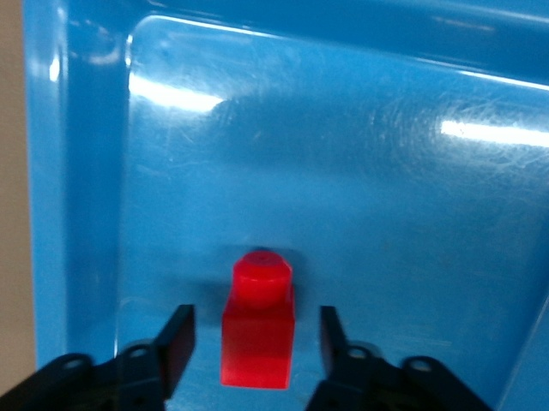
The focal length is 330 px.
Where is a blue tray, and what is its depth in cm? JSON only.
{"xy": [87, 170], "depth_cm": 13.7}
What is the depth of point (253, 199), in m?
0.156
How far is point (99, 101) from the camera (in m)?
0.134
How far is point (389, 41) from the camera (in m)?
0.131
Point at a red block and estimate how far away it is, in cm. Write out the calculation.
Location: (256, 329)
Edges: (256, 388), (259, 250)
Size in the image = √((259 − 256)² + (388 − 250)²) = 138 px
True size ≈ 6.1 cm
Depth = focal length × true size / size in the image = 330 × 6.1 / 138 = 14.6 cm
